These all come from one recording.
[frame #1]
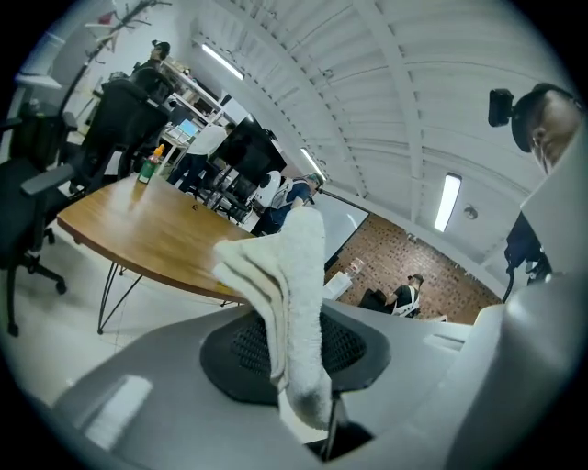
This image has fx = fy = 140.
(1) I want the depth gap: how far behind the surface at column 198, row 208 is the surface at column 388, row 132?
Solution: approximately 1.0 m
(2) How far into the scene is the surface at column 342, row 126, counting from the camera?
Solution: approximately 2.2 m
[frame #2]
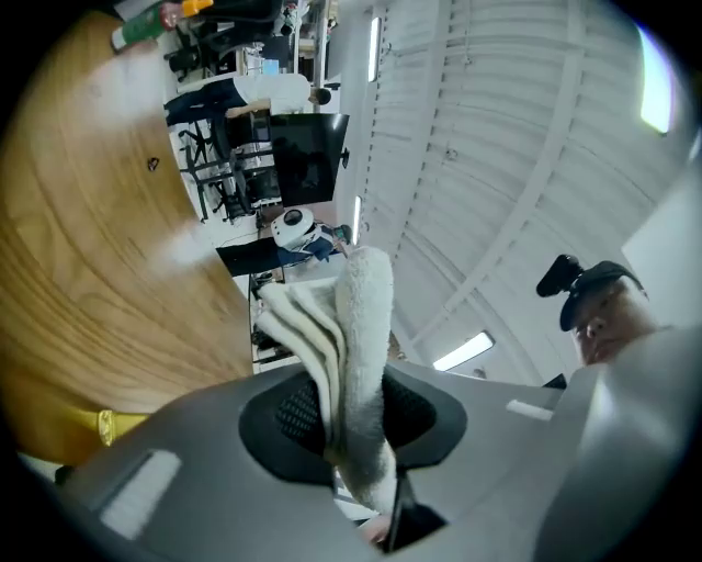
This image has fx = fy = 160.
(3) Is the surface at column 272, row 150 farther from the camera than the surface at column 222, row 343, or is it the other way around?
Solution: the surface at column 272, row 150
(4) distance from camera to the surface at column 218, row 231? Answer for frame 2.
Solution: approximately 2.0 m
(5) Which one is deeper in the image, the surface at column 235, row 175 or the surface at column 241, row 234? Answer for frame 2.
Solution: the surface at column 241, row 234
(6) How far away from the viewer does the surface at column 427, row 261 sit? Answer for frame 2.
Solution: approximately 2.6 m
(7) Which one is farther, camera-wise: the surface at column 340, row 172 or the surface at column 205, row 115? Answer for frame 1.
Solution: the surface at column 340, row 172
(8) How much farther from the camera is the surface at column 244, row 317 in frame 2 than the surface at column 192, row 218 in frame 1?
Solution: 0.1 m
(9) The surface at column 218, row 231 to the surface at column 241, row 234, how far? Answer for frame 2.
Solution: approximately 1.2 m
